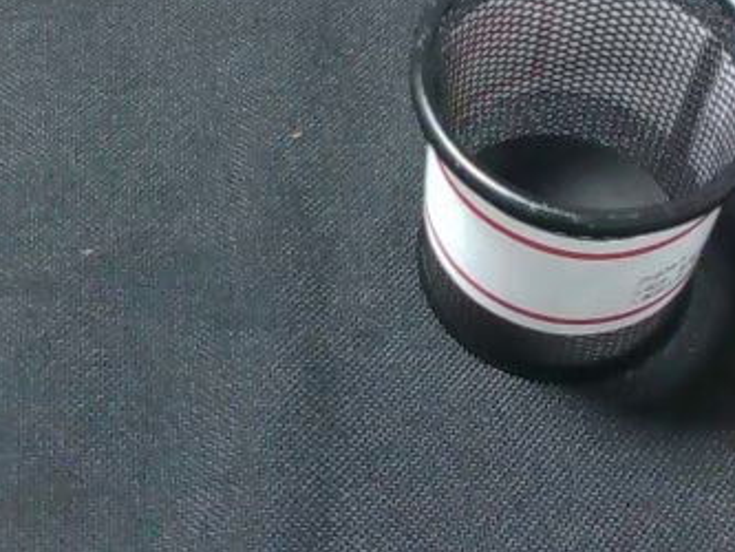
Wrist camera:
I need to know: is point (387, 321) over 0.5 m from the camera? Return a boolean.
False
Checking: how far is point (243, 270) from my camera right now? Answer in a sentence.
Relative to the camera, point (243, 270) sits at a depth of 0.398 m.
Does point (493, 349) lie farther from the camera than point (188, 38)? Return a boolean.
False
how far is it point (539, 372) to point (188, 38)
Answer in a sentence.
The real-world distance between point (539, 372) and point (188, 38) is approximately 0.162 m.
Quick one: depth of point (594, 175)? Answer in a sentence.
The depth of point (594, 175) is 0.405 m.
